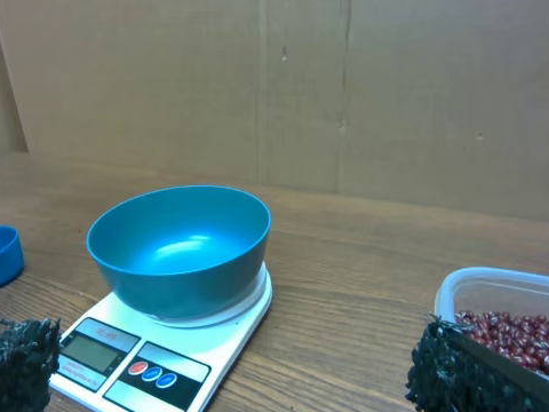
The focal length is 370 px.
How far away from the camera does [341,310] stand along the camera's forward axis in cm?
38.0

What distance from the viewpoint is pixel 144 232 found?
15.32 inches

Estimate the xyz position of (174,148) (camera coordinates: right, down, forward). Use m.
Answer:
(-0.206, -0.118, 0.746)

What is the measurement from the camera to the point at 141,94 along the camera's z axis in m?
0.729

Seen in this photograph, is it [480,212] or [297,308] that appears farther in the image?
[480,212]

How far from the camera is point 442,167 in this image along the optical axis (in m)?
0.577

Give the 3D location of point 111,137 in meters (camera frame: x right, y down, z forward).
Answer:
(-0.365, -0.153, 0.801)

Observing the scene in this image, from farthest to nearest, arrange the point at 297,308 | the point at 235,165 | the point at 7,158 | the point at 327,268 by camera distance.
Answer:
the point at 7,158 > the point at 235,165 > the point at 327,268 > the point at 297,308

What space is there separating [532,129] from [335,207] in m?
0.276

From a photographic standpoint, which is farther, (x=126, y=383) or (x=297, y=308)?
(x=297, y=308)

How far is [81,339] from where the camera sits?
315mm

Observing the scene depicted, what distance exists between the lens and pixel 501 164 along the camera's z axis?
0.546 m

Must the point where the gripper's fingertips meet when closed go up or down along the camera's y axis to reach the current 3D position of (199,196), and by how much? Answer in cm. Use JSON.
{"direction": "up", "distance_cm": 4.5}

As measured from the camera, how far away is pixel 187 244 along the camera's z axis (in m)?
0.410

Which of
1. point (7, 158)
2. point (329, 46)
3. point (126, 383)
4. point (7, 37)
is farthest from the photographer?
point (7, 158)

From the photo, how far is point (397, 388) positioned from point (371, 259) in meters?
0.184

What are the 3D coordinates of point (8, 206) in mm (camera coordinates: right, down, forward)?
(-476, 1, 621)

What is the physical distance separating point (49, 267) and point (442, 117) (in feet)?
1.880

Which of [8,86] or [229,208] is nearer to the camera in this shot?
[229,208]

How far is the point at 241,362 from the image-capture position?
32.0 cm

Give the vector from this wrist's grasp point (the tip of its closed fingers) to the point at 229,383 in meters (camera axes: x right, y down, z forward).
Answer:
(-0.028, 0.111, 0.206)

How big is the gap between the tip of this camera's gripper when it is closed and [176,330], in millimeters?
254

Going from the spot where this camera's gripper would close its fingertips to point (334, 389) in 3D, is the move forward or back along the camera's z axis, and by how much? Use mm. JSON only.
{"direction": "forward", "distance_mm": 203}

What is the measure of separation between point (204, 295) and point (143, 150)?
0.573m

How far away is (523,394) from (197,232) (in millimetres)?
370

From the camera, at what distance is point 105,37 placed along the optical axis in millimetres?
710

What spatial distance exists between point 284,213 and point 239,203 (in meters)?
0.199
